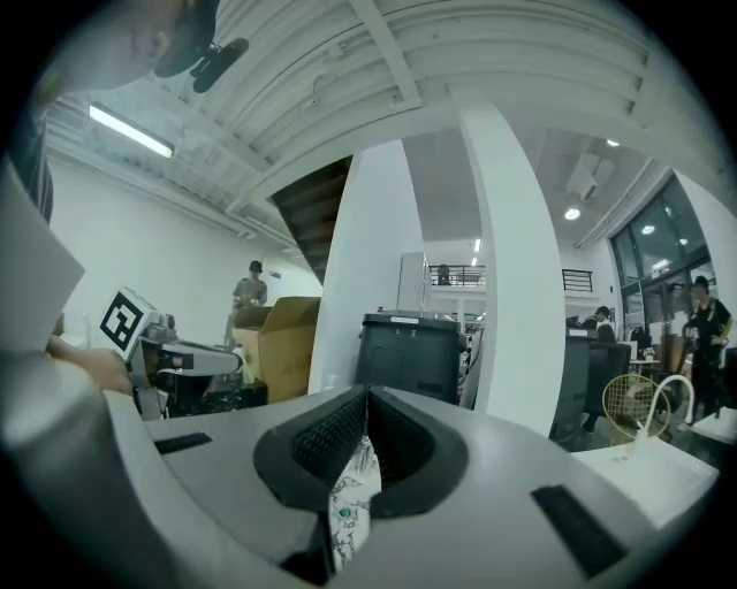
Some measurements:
Distance of the point at (500, 324) from the lens?
Roughly 0.41m
Distance of the point at (386, 292) from the lens?
Roughly 1.72m
Distance of the point at (293, 413) from the lens?
Roughly 0.07m
